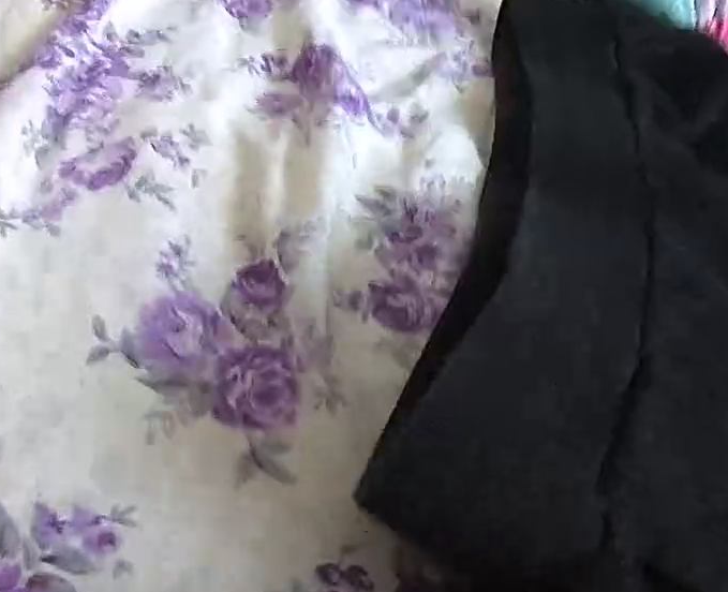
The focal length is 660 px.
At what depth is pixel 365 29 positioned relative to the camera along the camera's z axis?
24.5cm

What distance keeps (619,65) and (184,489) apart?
0.213m

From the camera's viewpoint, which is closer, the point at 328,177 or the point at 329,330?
the point at 329,330

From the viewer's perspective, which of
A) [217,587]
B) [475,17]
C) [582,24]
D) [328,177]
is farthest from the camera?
[475,17]

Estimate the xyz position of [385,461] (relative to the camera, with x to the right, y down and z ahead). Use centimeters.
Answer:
(0.3, 2.6, 10.3)

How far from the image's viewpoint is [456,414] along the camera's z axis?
0.362ft

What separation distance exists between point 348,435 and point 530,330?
0.042 m

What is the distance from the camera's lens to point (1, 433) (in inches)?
4.43

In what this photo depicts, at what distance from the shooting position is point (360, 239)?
0.167 m

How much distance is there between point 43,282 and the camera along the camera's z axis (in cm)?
13.8

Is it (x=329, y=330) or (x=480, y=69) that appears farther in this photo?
(x=480, y=69)

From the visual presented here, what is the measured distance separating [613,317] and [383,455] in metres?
0.072

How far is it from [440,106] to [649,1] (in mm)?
232

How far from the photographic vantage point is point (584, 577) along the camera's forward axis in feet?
0.315

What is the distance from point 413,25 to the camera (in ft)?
0.845

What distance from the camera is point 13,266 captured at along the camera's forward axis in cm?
13.8

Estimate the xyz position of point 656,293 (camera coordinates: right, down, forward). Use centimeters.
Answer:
(7.4, -0.2, 15.8)

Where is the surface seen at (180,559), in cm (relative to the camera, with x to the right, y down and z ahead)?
(-3.4, 4.3, 10.5)

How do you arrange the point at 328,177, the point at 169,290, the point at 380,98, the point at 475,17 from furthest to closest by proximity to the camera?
the point at 475,17 > the point at 380,98 > the point at 328,177 > the point at 169,290

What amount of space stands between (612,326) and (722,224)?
7.6 centimetres

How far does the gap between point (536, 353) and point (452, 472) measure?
0.035 metres

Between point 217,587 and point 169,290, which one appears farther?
point 169,290

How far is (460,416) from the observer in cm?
11.0
